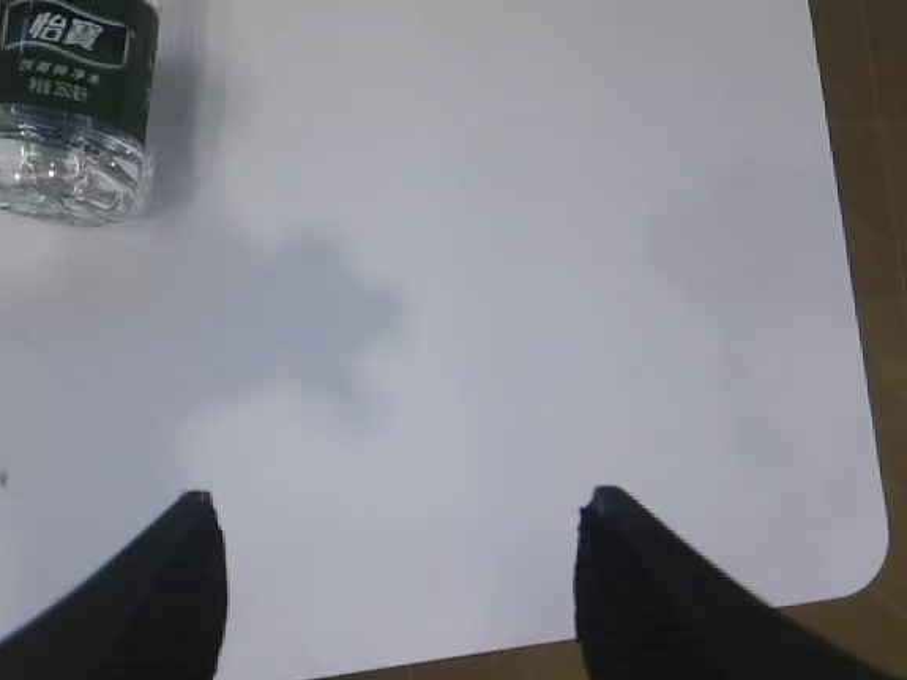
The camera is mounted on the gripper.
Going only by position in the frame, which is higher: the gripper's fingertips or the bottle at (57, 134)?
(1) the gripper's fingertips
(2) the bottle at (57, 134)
2
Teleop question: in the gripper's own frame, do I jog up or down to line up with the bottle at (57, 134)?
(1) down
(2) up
2
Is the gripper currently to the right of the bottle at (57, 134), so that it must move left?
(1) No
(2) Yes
2
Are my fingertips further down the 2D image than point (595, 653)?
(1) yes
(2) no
2
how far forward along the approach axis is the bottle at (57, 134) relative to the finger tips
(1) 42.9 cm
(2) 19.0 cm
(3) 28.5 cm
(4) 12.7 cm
2
